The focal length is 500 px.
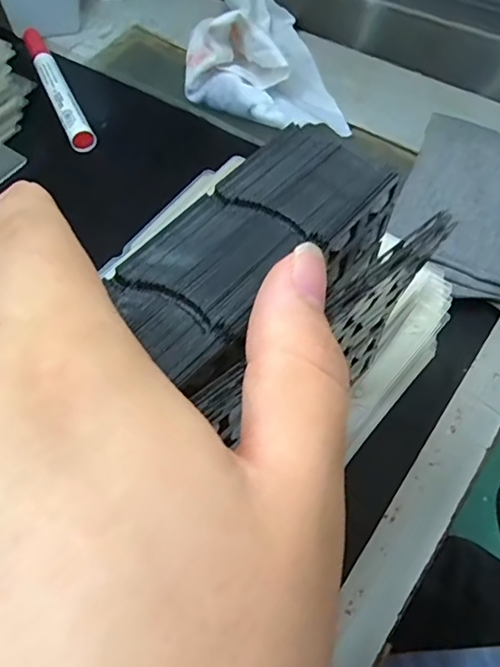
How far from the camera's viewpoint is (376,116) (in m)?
0.355

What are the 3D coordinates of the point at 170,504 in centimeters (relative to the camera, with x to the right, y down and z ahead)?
(-1.1, 2.5, 7.3)

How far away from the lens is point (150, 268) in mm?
127

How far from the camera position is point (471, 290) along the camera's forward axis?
280 millimetres

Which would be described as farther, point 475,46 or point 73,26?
point 73,26

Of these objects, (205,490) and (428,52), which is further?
(428,52)

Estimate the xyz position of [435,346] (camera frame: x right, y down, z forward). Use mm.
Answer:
(98, 7, 267)

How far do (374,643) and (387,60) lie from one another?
379 mm

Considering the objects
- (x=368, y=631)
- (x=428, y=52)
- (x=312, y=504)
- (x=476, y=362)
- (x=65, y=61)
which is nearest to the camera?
(x=312, y=504)

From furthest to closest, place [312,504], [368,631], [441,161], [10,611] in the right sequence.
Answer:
[441,161] > [368,631] > [312,504] > [10,611]

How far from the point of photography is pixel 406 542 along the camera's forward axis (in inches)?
8.86

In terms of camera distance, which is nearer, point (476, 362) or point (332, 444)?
point (332, 444)

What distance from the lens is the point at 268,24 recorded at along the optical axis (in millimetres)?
403

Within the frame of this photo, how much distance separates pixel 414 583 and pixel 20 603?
19.8 centimetres

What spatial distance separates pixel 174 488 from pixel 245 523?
0.040ft

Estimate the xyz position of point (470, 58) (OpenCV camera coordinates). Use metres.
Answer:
(0.148, -0.184, 0.337)

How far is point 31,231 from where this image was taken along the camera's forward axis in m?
0.104

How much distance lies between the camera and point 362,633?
0.686 ft

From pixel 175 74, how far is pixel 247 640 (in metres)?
0.396

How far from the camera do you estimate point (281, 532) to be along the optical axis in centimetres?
7.7

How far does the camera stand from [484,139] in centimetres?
31.0

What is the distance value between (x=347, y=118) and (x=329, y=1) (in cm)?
8.8

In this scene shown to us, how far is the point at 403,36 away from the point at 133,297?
0.333 meters
